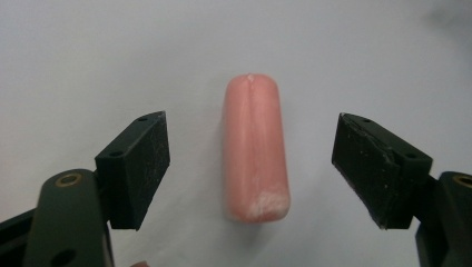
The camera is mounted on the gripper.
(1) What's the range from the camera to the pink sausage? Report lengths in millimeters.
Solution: Around 114 mm.
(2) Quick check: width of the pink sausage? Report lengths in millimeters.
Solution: Around 31 mm.
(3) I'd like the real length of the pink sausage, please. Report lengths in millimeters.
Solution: Around 75 mm.
